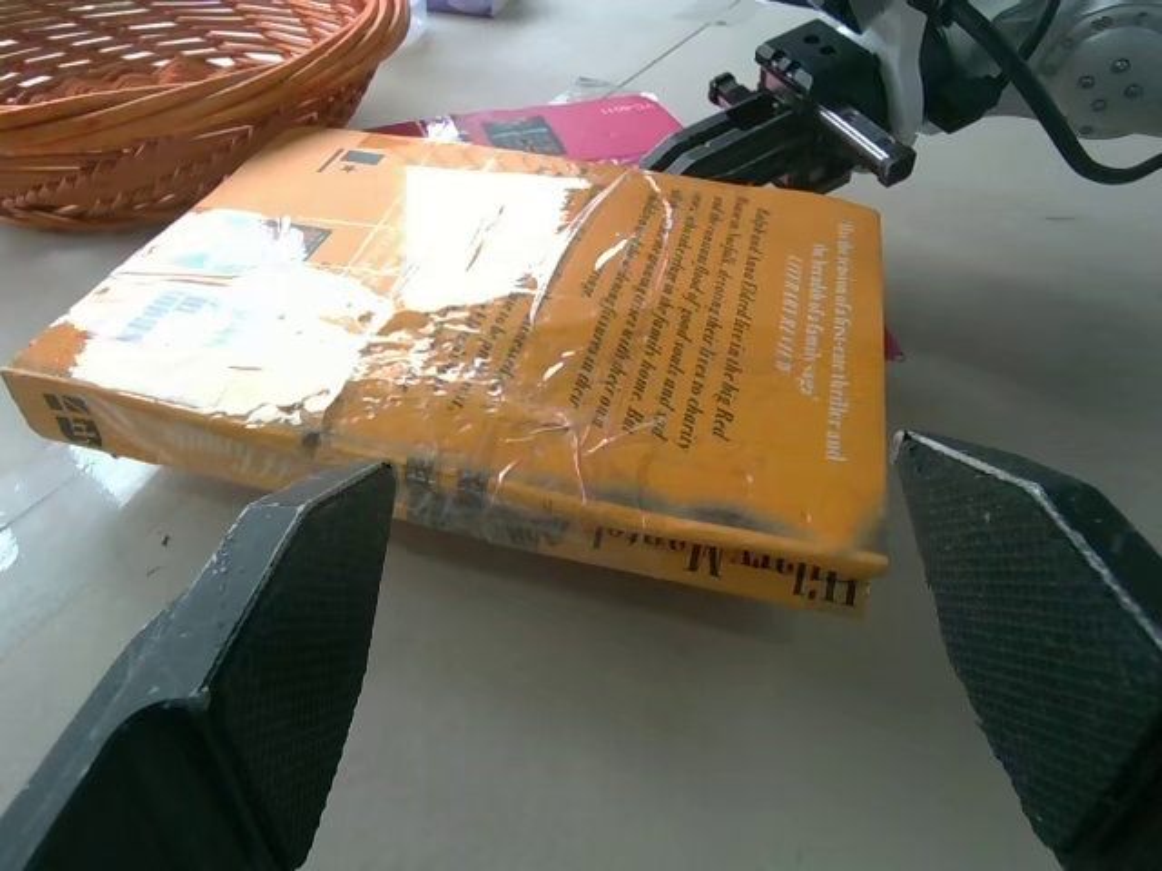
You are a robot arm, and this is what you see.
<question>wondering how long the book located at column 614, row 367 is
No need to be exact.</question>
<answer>22 cm</answer>
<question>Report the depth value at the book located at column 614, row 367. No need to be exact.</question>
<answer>19 cm</answer>
